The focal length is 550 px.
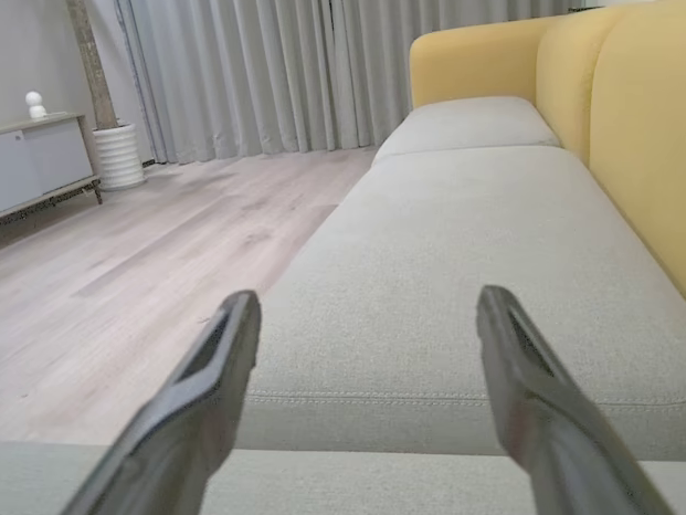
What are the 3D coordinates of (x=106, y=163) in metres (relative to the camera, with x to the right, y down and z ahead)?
(-1.381, -0.553, 3.225)

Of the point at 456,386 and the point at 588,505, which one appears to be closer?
the point at 588,505

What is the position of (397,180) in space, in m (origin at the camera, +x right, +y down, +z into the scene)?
(0.118, -0.167, 1.182)

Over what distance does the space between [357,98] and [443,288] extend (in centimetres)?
315.5

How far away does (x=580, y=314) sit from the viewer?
569mm

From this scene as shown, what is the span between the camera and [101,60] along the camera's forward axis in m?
3.49

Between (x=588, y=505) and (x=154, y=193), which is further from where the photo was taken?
(x=154, y=193)

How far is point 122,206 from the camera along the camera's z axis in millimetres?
2948

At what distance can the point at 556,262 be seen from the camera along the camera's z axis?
689 mm

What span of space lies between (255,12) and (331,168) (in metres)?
1.26

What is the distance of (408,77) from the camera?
3.48m

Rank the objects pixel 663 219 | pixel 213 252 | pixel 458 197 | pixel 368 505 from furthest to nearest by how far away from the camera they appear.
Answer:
1. pixel 213 252
2. pixel 458 197
3. pixel 663 219
4. pixel 368 505

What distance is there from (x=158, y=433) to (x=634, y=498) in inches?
2.42

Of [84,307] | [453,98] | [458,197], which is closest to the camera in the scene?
[458,197]

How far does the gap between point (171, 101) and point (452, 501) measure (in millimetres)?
3987

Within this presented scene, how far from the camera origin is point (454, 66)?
258.3 centimetres

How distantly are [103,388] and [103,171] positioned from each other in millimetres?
2280

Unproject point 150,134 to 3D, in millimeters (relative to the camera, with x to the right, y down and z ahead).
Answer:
(-1407, -904, 4039)

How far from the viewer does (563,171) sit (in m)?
1.13

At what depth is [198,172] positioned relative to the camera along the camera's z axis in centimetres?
354.1

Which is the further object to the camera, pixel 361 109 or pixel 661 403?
pixel 361 109

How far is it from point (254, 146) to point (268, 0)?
0.95 meters

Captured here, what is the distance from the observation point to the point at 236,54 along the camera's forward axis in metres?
3.69
